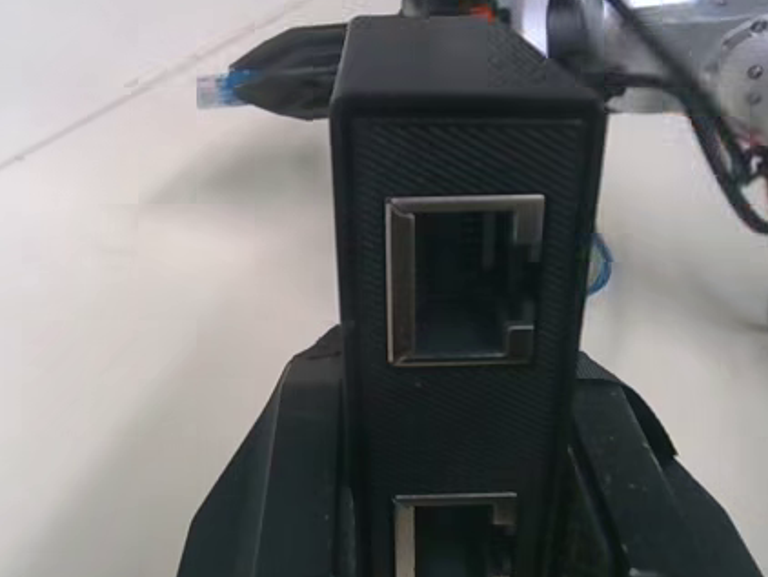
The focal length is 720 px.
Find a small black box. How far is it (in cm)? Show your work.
Location: (466, 312)
Edge pixels: (344, 332), (579, 332)
Size in pixels = 579 - 344 = 235 px
True size ~ 2.1 cm
Depth = focal length * true size / size in pixels = 720 * 2.1 / 235 = 6.4 cm
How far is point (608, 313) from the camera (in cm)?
34.3
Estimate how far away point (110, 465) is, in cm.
21.4
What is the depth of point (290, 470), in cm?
6.8
